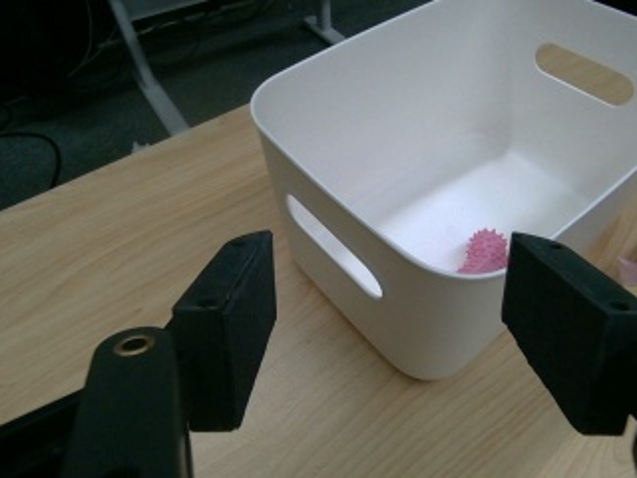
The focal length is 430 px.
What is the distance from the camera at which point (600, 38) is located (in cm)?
29.8

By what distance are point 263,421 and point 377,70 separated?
0.842 ft

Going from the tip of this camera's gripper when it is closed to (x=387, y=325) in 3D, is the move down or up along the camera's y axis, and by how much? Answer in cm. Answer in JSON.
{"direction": "down", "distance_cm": 4.2}

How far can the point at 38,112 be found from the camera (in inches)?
64.30

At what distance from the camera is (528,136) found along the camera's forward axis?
385 mm

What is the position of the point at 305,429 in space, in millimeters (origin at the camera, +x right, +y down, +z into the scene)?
(-8, 122, 278)

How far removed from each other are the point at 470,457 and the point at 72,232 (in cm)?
36.5

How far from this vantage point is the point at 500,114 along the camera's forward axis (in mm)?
396

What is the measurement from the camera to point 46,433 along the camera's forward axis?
0.212 ft

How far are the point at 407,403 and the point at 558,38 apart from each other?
0.297 metres

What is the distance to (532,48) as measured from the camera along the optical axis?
1.120 ft

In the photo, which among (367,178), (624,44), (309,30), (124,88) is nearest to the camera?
(624,44)

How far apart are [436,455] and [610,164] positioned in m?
0.264

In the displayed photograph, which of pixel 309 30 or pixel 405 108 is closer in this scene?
pixel 405 108

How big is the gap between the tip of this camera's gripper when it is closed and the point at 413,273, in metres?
0.072

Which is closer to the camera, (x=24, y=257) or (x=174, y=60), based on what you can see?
(x=24, y=257)

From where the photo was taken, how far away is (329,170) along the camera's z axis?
34.2cm

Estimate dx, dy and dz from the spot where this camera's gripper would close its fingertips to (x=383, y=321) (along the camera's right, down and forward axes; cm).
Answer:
(2.0, 4.0, 13.4)

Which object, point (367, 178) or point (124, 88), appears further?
point (124, 88)

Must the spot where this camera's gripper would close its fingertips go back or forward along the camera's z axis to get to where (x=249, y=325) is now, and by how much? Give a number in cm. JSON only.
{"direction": "back", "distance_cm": 3.0}

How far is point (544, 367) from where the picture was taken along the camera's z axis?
0.272 feet

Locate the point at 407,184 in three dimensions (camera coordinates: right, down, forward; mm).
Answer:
(81, -50, 388)

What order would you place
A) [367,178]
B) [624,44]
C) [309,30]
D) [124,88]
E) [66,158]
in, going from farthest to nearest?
[309,30] > [124,88] > [66,158] > [367,178] > [624,44]

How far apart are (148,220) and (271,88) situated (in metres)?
0.195

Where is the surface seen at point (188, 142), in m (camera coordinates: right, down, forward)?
(-0.134, -0.100, 0.457)

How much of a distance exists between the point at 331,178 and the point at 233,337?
11.11 inches

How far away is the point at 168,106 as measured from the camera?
5.104 feet
